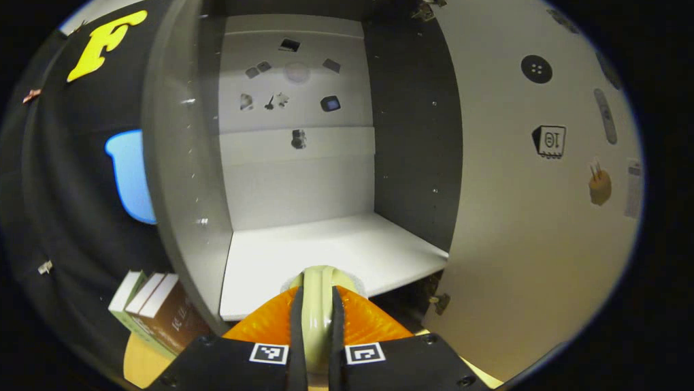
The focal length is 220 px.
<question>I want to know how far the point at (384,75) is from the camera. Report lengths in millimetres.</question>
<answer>Roughly 415mm from the viewpoint.</answer>
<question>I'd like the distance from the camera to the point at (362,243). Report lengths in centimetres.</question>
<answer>That's 39.0cm.</answer>
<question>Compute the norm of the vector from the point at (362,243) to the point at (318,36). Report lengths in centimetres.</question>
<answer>Looks like 55.0cm.</answer>
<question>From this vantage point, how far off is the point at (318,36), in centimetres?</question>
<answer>I'd estimate 39.8cm.</answer>
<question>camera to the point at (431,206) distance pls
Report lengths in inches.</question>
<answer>Maybe 14.3in.</answer>
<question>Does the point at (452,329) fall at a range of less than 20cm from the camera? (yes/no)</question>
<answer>no</answer>
